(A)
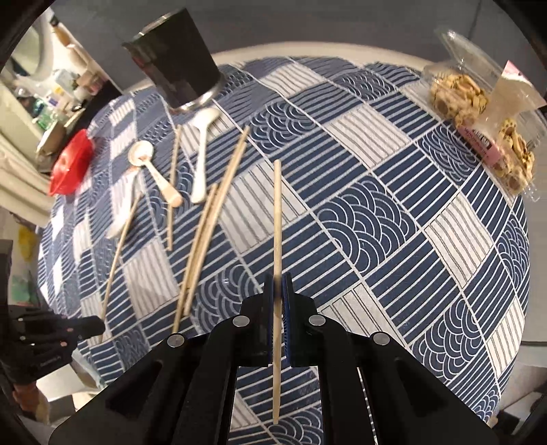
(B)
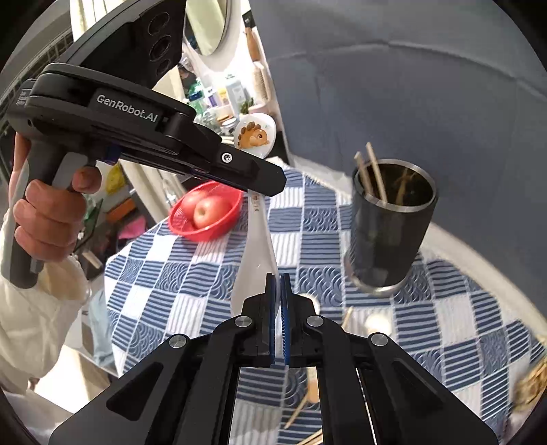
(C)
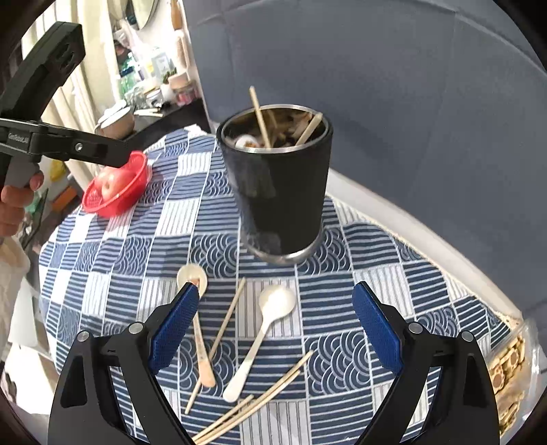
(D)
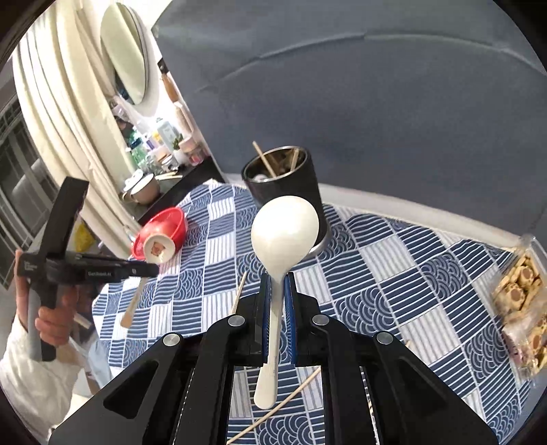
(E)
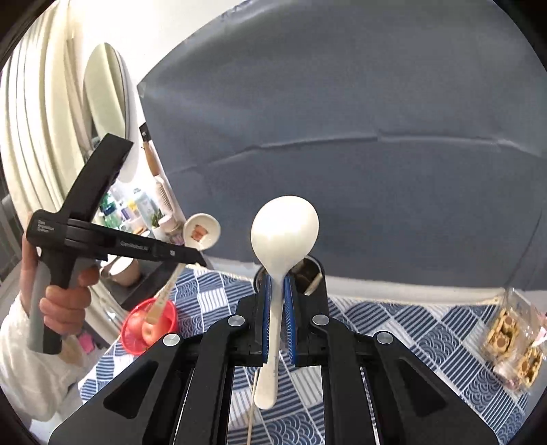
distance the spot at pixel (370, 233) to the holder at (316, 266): 13.2 cm.
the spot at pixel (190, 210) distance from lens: 60.3 cm.
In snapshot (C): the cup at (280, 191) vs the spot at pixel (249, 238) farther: The spot at pixel (249, 238).
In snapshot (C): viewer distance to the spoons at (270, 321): 22.0 cm.
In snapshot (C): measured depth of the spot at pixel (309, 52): 21.7 cm.
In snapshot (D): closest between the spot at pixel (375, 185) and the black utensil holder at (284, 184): The black utensil holder at (284, 184).
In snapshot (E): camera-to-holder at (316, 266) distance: 30.2 cm.
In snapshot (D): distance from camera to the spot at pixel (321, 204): 33.0 cm.
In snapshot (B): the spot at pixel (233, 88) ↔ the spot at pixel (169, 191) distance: 47.4 cm.
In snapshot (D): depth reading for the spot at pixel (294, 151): 31.3 cm.
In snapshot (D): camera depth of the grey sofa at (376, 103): 25.5 cm.
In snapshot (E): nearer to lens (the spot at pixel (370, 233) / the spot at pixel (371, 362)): The spot at pixel (371, 362).
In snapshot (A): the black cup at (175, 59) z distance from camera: 19.1 cm.
